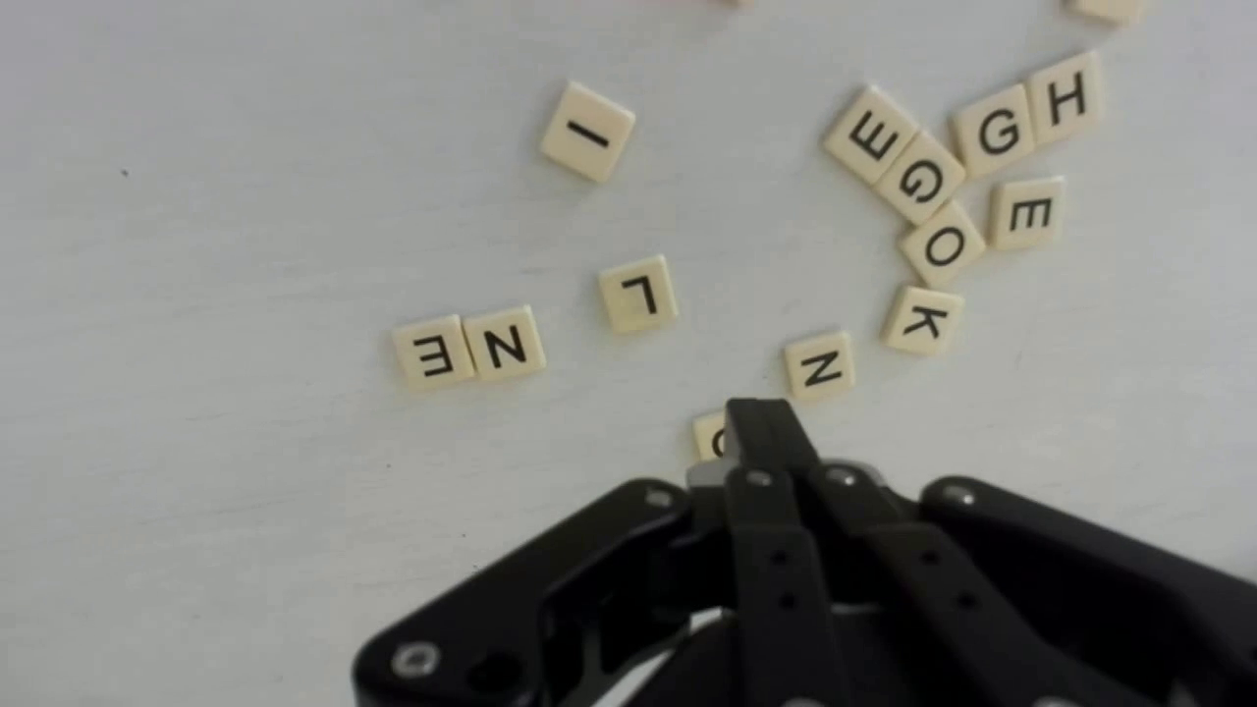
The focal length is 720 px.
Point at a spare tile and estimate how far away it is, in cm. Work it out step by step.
Position in the image: (945, 245)
Edges: (913, 267), (973, 223)
Apparent size = sqrt((973 - 913)**2 + (267 - 223)**2) = 74 px
Physical size ~ 2.0 cm
Depth = focal length * physical size / apparent size = 720 * 2.0 / 74 = 19.5 cm
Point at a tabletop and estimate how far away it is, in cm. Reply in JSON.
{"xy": [276, 549], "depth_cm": 22.0}
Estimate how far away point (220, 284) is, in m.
0.184
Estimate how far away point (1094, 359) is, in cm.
22.6
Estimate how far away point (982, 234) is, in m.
0.204
